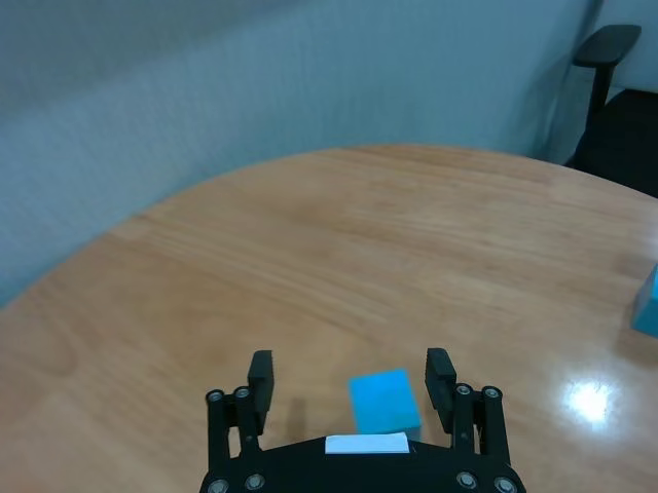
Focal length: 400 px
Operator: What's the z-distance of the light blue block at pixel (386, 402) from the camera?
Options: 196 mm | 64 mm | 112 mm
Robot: 196 mm
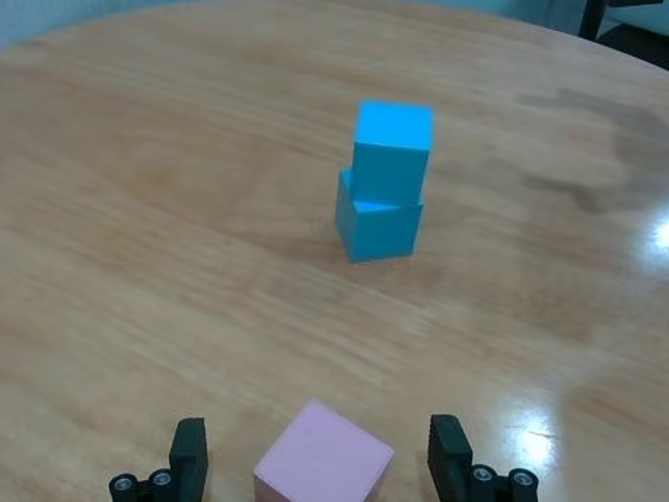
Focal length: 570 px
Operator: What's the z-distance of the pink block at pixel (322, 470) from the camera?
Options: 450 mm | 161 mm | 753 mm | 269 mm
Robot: 161 mm
